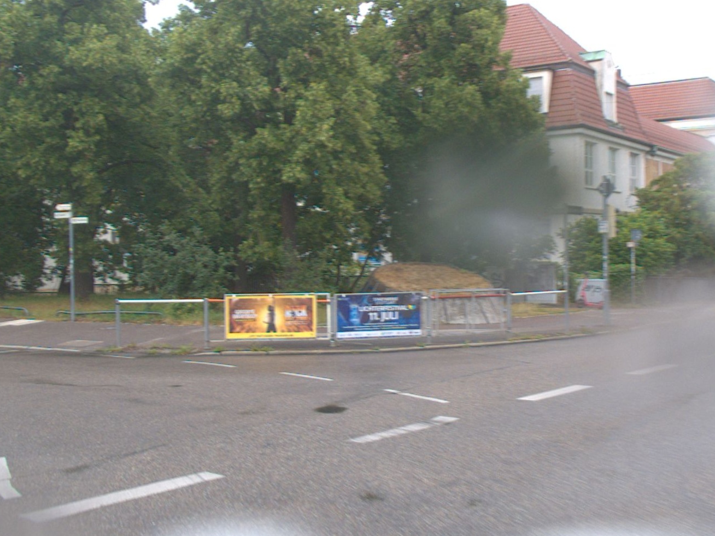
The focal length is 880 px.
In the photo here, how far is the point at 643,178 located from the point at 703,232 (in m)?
10.4

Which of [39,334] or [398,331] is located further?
[39,334]

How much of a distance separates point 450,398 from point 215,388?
328 cm

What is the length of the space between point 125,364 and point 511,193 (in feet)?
56.6

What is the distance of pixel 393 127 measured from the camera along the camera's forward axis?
96.5 feet

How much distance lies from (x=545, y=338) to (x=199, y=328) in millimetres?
8062

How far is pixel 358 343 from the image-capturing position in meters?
18.4

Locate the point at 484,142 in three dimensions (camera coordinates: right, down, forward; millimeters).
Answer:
(4458, -4183, 30742)

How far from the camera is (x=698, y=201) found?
162ft

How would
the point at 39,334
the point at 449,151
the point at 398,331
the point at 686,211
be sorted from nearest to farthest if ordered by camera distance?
the point at 398,331
the point at 39,334
the point at 449,151
the point at 686,211

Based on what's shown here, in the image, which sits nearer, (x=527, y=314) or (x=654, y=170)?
(x=527, y=314)

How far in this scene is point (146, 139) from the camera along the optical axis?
33.2 m

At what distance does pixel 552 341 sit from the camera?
1869 centimetres

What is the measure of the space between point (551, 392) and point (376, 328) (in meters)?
8.28

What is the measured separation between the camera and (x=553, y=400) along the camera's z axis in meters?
9.91

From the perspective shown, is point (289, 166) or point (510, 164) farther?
point (510, 164)

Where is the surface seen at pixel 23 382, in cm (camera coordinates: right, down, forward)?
(-473, 154, 1282)

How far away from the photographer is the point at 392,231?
31155 mm

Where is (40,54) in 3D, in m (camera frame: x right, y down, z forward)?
(-9.44, -6.08, 26.85)

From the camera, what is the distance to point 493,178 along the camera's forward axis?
32003 millimetres

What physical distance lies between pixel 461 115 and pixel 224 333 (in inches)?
527

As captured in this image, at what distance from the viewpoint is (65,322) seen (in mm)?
23028

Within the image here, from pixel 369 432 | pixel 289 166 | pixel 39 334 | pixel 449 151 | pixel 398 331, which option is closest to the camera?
pixel 369 432
